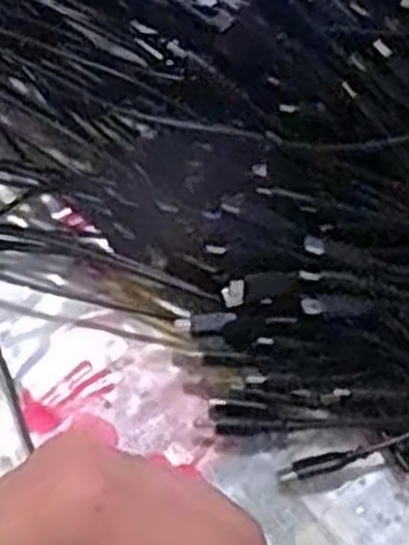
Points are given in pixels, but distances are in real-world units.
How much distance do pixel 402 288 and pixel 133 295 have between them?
11.7 centimetres

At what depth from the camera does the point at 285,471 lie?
386mm

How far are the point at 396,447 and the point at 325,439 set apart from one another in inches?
1.13

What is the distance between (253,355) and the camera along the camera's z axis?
386 millimetres

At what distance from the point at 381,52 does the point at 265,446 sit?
0.174 m

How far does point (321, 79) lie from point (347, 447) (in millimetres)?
152

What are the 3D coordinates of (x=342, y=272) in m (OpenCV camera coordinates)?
(0.056, -0.001, 0.381)

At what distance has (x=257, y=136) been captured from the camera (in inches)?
14.86

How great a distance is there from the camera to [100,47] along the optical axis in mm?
392

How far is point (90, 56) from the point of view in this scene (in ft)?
1.300

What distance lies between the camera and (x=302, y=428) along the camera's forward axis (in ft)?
1.274

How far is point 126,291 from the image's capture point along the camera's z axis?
413 millimetres

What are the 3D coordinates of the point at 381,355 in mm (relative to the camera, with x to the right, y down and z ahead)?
(72, 33, 387)

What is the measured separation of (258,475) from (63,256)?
12.7 cm

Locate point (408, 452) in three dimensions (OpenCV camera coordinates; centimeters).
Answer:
(8.3, 7.3, 39.1)

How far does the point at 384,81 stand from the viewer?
38.6 centimetres

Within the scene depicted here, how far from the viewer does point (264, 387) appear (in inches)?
15.22
